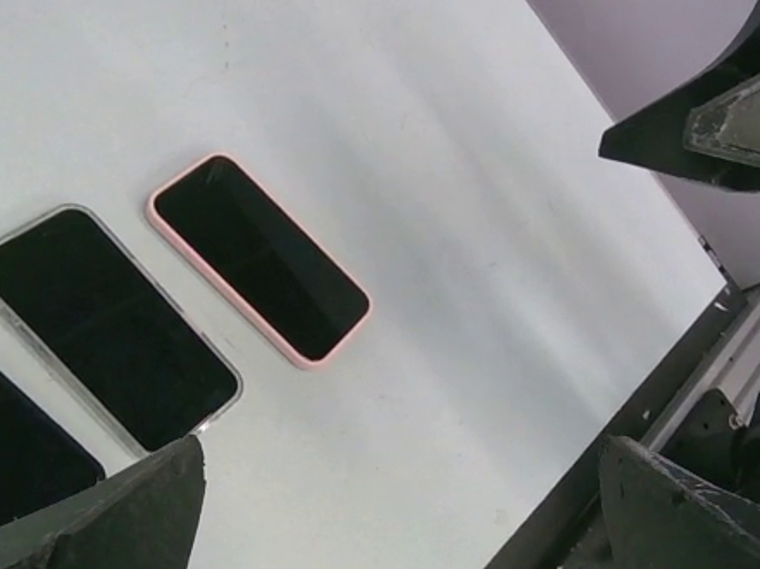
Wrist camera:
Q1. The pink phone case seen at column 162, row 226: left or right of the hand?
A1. Left, no doubt.

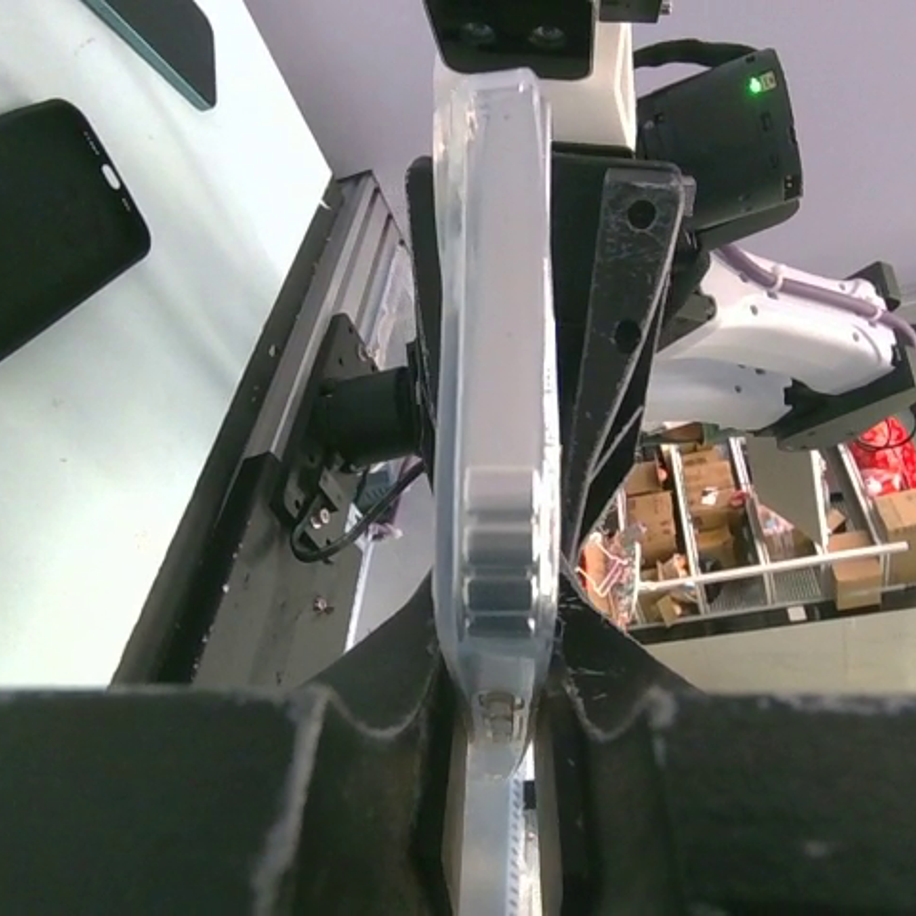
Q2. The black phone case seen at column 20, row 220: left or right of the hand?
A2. Left, no doubt.

